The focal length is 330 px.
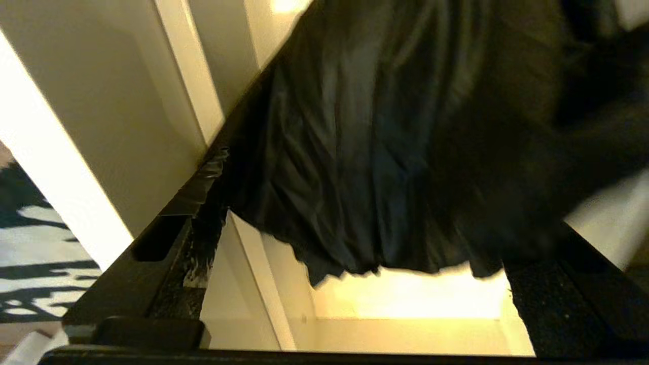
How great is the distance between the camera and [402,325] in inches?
11.93

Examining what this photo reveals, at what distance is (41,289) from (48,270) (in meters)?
0.07

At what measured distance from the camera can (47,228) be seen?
67.8cm

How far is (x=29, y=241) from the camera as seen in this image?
2.247 ft

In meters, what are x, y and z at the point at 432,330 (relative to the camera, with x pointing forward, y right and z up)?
(0.296, 0.097, -0.134)

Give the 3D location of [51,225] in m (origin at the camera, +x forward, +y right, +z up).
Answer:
(0.676, -0.575, -0.088)

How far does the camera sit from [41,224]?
66.9cm

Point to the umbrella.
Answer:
(386, 152)

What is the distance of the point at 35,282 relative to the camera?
2.477 feet

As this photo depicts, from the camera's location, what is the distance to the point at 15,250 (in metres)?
0.69

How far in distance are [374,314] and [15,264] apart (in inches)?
32.86

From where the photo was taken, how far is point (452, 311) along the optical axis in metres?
0.30

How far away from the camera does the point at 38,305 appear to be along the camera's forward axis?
0.80 meters
